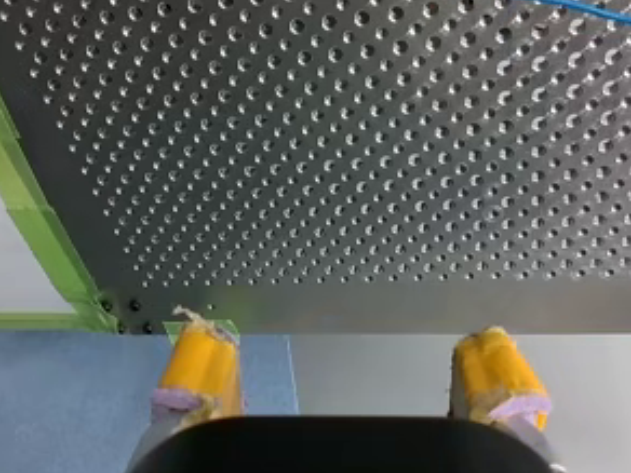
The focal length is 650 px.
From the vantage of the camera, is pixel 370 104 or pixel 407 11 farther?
pixel 370 104

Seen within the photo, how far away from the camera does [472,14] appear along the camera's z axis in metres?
0.37

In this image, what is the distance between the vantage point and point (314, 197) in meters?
0.48

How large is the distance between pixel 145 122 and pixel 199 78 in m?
0.06

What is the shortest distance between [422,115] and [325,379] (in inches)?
24.43

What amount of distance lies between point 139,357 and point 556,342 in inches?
22.13

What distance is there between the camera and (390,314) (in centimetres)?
54.6

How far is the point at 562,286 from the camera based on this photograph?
490 millimetres

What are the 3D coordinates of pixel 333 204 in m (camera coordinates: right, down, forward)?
(0.014, -0.024, 0.480)

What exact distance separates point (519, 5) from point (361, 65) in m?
0.10

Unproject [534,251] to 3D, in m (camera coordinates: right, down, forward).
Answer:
(0.161, 0.011, 0.473)

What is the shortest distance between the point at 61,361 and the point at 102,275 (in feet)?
0.82

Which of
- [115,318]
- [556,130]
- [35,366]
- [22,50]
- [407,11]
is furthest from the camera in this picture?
[35,366]

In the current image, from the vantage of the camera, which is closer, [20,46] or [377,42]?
[377,42]

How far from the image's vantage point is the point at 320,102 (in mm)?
427

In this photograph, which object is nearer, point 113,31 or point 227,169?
point 113,31

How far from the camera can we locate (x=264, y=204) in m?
0.49

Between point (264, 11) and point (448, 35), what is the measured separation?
0.11 m

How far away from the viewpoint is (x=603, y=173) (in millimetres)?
424

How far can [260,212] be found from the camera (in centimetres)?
50.1

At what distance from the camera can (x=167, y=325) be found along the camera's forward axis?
0.61 metres

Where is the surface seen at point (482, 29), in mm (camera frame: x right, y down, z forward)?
(97, -120, 376)

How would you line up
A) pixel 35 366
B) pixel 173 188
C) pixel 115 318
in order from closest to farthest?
pixel 173 188
pixel 115 318
pixel 35 366
